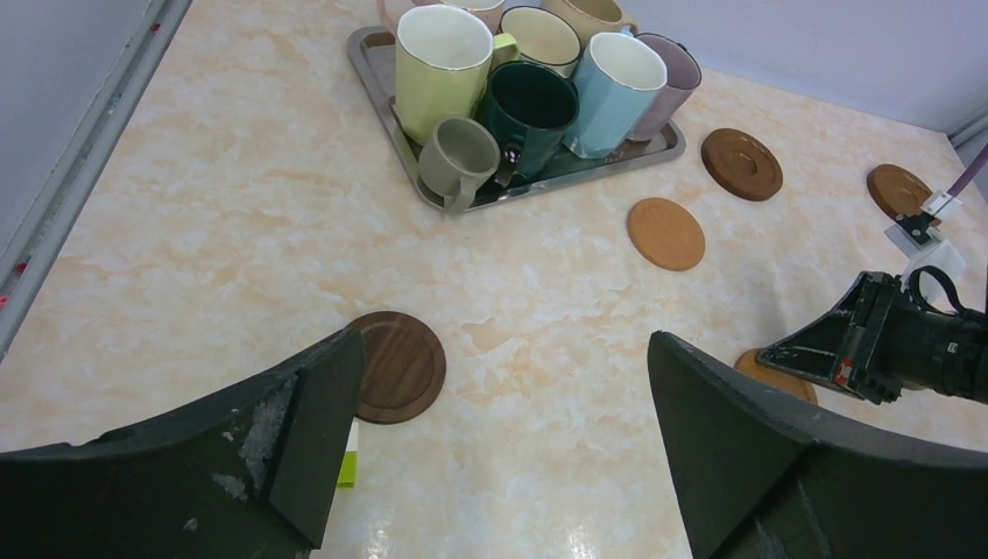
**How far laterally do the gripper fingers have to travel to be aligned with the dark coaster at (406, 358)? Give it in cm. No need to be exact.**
left: 8

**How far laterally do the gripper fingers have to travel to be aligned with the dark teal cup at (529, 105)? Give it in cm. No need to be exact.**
right: 3

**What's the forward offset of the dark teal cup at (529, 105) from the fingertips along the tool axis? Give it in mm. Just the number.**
373

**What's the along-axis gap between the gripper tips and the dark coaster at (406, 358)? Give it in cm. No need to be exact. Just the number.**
13

